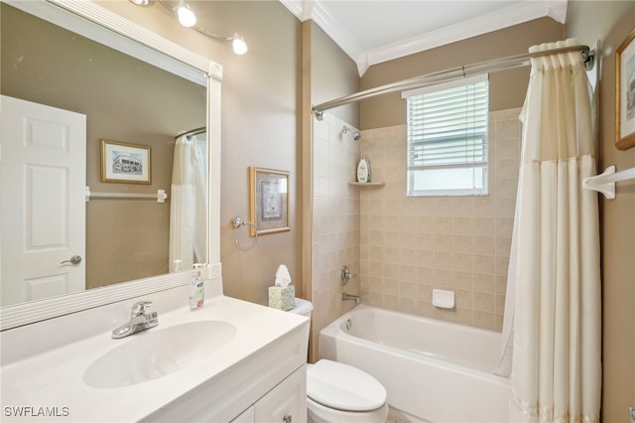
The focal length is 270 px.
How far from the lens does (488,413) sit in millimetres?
1445

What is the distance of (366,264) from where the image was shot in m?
2.56

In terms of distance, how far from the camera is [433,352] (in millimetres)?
2195

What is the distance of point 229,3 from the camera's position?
4.55 feet

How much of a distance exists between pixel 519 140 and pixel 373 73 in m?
1.36

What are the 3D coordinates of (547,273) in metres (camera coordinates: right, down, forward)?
(1.04, 0.28, 1.21)

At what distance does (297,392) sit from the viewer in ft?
3.40

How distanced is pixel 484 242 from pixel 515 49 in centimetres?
147

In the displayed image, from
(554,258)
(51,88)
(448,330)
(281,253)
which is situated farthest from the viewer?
(448,330)

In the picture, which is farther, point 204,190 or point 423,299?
point 423,299

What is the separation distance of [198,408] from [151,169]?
89cm

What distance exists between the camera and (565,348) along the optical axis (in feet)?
3.82

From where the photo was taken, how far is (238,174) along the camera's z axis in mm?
1457

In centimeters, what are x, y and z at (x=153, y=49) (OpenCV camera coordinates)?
(-68, -67, 110)

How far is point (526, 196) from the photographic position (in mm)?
1283

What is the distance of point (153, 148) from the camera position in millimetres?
1121

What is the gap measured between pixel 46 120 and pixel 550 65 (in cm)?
203

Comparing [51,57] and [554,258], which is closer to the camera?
[51,57]

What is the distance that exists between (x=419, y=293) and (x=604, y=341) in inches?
49.8

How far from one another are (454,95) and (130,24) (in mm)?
2233

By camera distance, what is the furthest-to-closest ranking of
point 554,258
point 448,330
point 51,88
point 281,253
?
1. point 448,330
2. point 281,253
3. point 554,258
4. point 51,88

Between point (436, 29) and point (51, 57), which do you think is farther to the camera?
point (436, 29)

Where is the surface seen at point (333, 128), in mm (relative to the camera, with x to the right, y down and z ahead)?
(132, -668, 2141)
